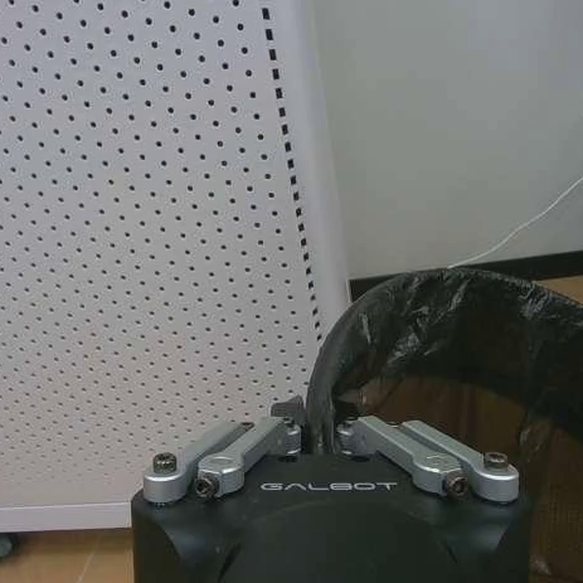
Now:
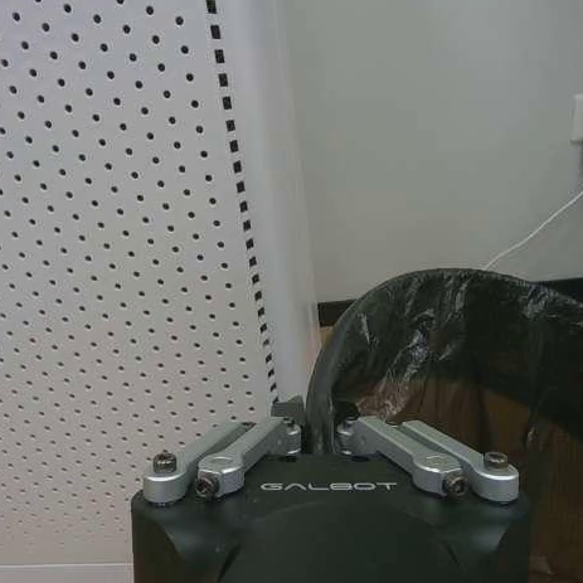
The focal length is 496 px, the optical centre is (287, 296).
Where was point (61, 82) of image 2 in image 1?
[141, 85]
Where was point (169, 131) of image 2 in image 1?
[232, 121]
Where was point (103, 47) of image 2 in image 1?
[177, 54]
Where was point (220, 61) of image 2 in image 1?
[273, 60]
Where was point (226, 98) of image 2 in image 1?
[278, 92]
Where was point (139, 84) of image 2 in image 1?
[206, 83]
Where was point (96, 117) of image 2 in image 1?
[170, 113]
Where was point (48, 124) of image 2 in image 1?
[130, 120]
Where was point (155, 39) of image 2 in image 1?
[220, 45]
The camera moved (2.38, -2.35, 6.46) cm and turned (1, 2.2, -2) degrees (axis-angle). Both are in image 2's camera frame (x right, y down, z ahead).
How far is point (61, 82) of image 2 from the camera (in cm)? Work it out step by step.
Match in image 1: (141, 85)
Lens distortion: small
Without the rotation = (141, 85) rotated by (-1, -2.2, 2) degrees = (129, 87)
Parallax in x = 129 − 61 = 68 px
Pixels from centre = 129 − 287 = -158 px
Depth = (focal length × move right − pixels from centre × move ahead) / parallax = (496 × 2.38 − (-158) × 6.46) / 68 = (1180.48 − (-1020.68)) / 68 = 2201.16 / 68 = 32.4 cm
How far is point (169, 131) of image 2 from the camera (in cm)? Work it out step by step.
Match in image 1: (232, 121)
Lens distortion: small
Without the rotation = (232, 121) rotated by (-1, -2.2, 2) degrees = (219, 128)
Parallax in x = 219 − 169 = 50 px
Pixels from centre = 219 − 287 = -68 px
Depth = (focal length × move right − pixels from centre × move ahead) / parallax = (496 × 2.38 − (-68) × 6.46) / 50 = (1180.48 − (-439.28)) / 50 = 1619.76 / 50 = 32.4 cm
